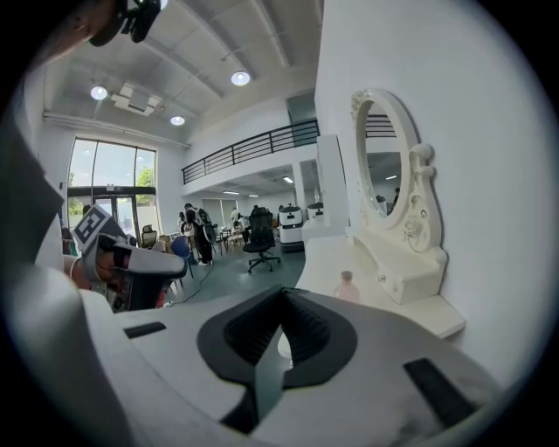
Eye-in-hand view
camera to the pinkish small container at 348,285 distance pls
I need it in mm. Approximately 306 mm.
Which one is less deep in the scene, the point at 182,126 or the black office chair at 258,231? I'd say the black office chair at 258,231.
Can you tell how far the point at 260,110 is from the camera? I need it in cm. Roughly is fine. The point at 260,110 sits about 387 cm away.
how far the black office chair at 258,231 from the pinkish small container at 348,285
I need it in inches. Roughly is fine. Roughly 93 in in a straight line.
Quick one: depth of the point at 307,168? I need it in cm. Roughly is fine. 430 cm.
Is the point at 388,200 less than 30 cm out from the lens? no
